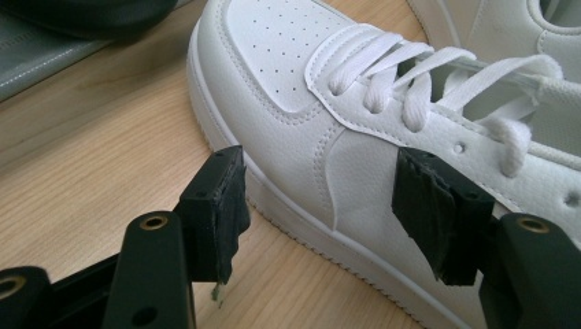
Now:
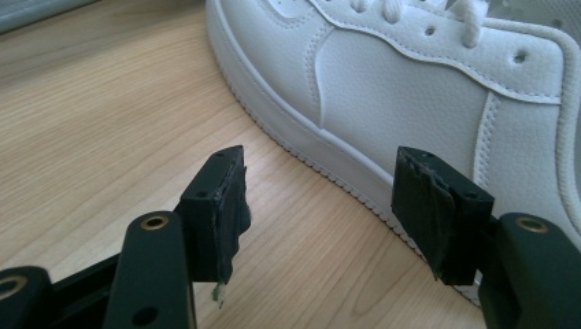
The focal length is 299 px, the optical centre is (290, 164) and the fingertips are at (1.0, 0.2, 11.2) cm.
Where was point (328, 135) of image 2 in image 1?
[342, 237]
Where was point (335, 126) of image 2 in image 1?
[349, 230]
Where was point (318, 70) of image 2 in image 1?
[329, 174]
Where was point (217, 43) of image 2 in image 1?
[204, 122]
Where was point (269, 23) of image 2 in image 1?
[267, 117]
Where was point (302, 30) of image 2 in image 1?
[307, 129]
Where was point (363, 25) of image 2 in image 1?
[380, 129]
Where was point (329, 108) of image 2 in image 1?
[343, 214]
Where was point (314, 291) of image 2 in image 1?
out of view
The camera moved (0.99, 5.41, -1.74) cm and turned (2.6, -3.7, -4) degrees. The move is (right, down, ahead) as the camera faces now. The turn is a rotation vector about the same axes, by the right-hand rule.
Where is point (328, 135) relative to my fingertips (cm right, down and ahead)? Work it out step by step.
Same point in image 1: (342, 237)
Lens distortion: small
Without the rotation = (342, 237) rotated by (-2.6, 3.7, 4) degrees = (357, 257)
Parallax in y = 257 - 135 = 122 px
Pixels from centre = 257 - 164 = 93 px
Depth = (focal length · move down - pixels from centre · move ahead) / parallax = (299 · 5.41 - 93 · (-1.74)) / 122 = (1617.59 - (-161.82)) / 122 = 1779.41 / 122 = 14.6 cm
Right of the camera = (x - centre x) · depth / focal length = (328 - 290) · 14.6 / 299 = 1.9 cm
Down from the camera = (y - centre y) · depth / focal length = (135 - 164) · 14.6 / 299 = -1.4 cm
From the fingertips = (right, down, depth) - fingertips = (1.9, -1.4, 14.6) - (1.0, 0.2, 11.2) = (0.9, -1.6, 3.4) cm
Is that point where the fingertips would close? no
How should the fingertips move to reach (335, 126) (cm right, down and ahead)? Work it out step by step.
Same point in image 1: (349, 230)
Lens distortion: small
Without the rotation = (349, 230) rotated by (-2.6, 3.7, 4) degrees = (365, 250)
Parallax in y = 250 - 126 = 124 px
Pixels from centre = 250 - 164 = 86 px
Depth = (focal length · move down - pixels from centre · move ahead) / parallax = (299 · 5.41 - 86 · (-1.74)) / 124 = (1617.59 - (-149.64)) / 124 = 1767.23 / 124 = 14.3 cm
Right of the camera = (x - centre x) · depth / focal length = (335 - 290) · 14.3 / 299 = 2.2 cm
Down from the camera = (y - centre y) · depth / focal length = (126 - 164) · 14.3 / 299 = -1.8 cm
From the fingertips = (right, down, depth) - fingertips = (2.2, -1.8, 14.3) - (1.0, 0.2, 11.2) = (1.2, -2.0, 3.1) cm
Is that point where the fingertips would close? no
